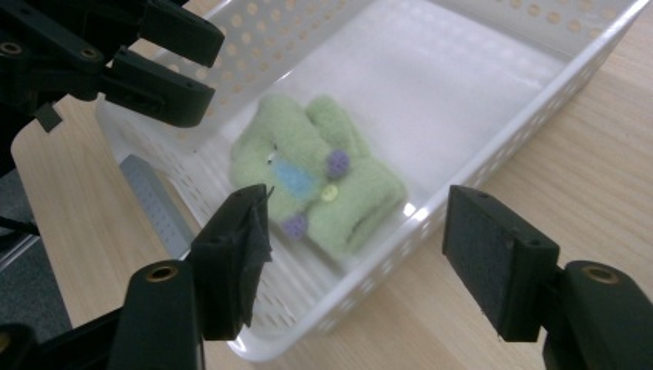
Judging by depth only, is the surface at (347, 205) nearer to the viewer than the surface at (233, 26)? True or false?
True

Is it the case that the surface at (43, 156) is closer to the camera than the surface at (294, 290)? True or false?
False

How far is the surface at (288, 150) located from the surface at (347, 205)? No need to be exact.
~5 cm

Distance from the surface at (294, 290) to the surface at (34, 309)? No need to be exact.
~131 cm

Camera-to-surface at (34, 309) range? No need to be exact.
~108 cm

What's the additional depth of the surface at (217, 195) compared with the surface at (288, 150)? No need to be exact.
~7 cm

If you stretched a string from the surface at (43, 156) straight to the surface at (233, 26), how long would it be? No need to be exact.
~26 cm

